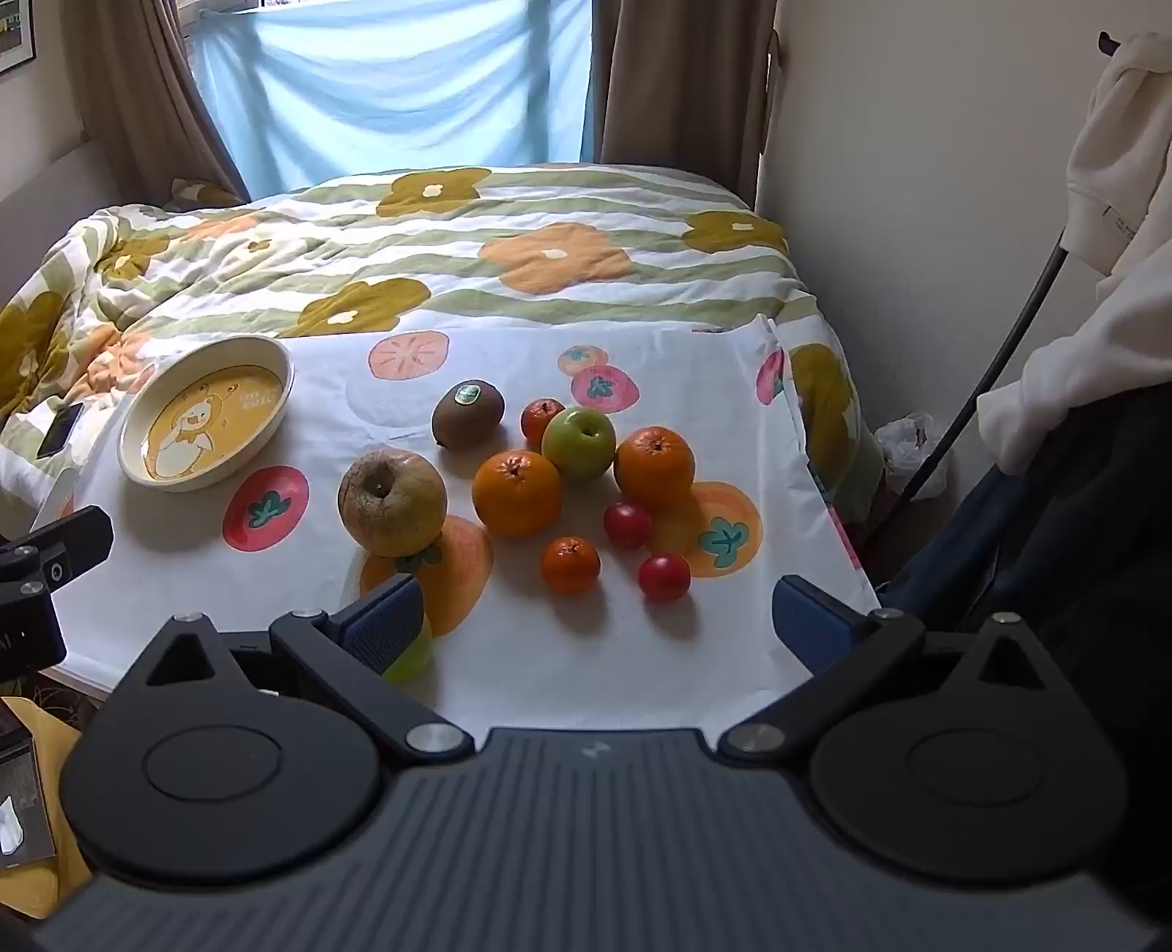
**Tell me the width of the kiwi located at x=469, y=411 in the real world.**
around 2.4 inches

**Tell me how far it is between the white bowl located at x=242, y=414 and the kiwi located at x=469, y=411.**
around 9.1 inches

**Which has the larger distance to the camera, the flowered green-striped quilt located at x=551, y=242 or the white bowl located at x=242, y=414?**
the flowered green-striped quilt

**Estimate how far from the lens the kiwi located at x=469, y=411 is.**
around 15.9 inches

